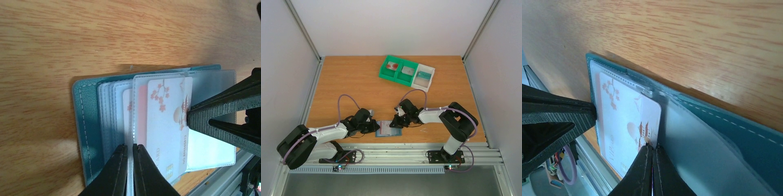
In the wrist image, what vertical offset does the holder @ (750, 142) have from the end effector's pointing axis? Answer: 3.3 cm up
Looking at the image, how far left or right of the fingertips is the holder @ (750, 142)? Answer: 3.5 cm right
